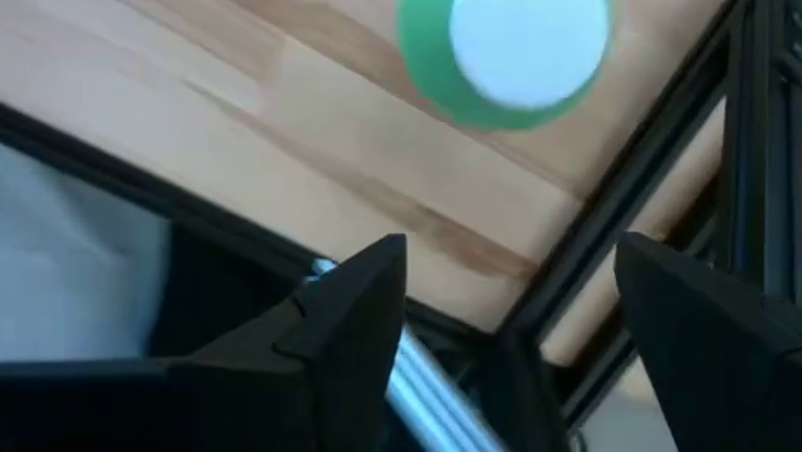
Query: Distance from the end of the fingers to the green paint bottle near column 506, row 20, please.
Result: 5.0 cm
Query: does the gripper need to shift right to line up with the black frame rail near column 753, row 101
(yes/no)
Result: yes
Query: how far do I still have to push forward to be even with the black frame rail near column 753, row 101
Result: 9.1 cm
